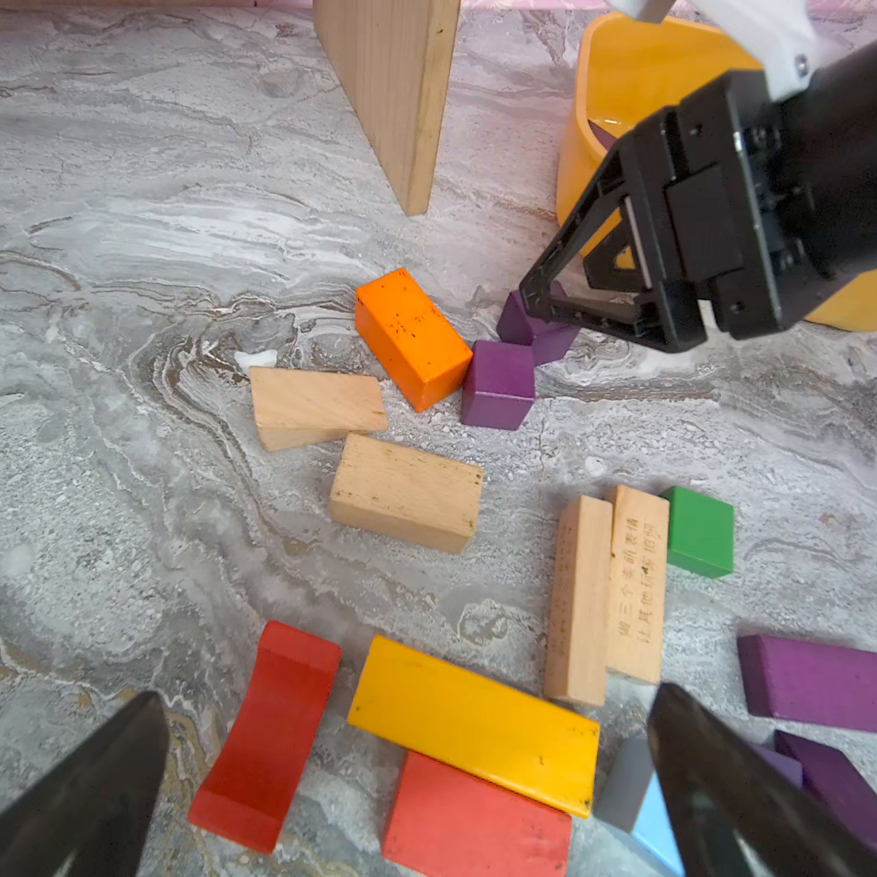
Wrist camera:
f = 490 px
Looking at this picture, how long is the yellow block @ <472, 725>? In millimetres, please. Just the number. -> 90
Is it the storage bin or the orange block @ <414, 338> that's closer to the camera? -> orange block
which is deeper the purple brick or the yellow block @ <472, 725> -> purple brick
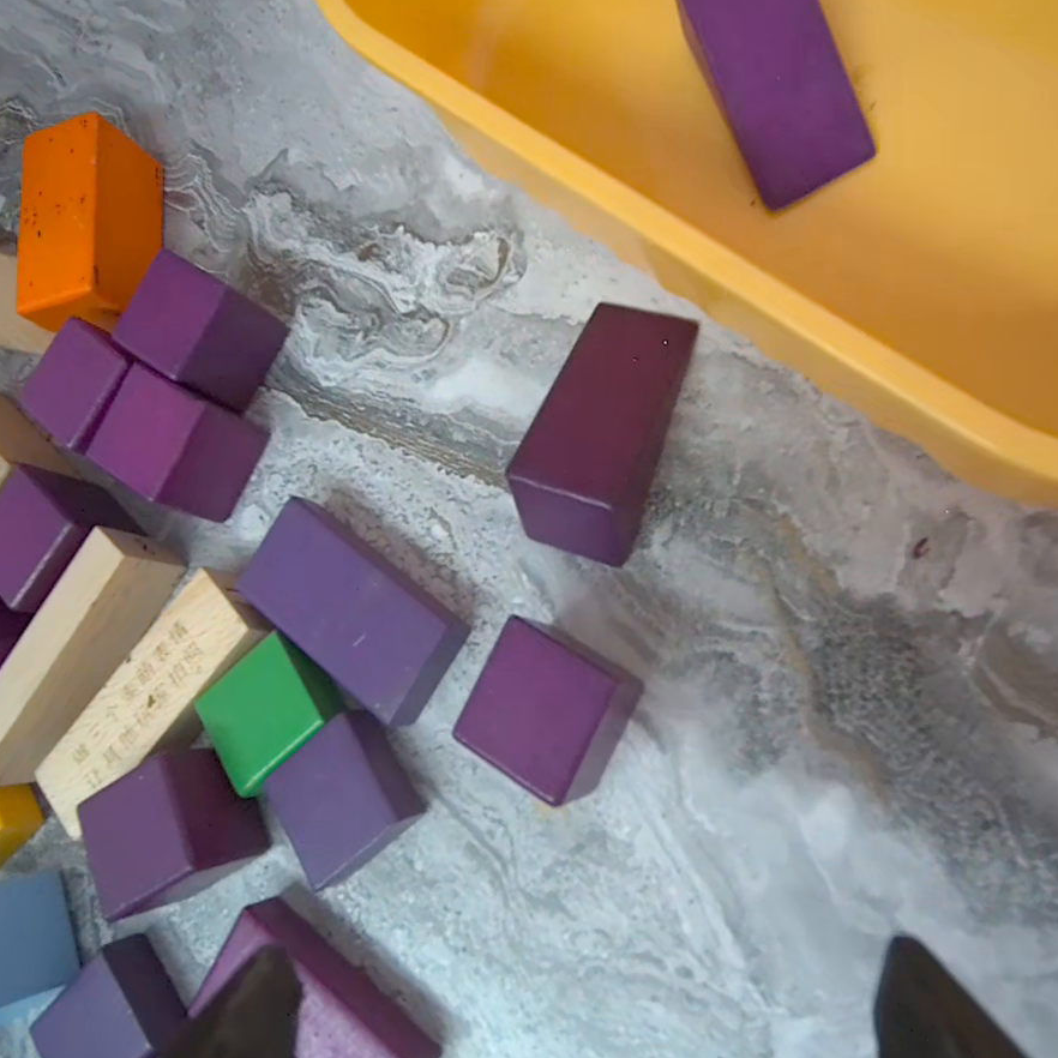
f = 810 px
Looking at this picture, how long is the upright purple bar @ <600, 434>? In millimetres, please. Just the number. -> 64
